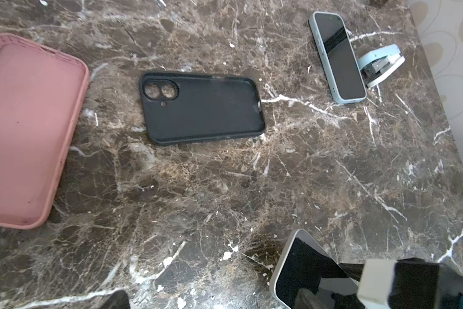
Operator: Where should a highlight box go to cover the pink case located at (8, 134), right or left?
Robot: left
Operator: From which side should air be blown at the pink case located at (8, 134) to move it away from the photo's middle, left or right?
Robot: right
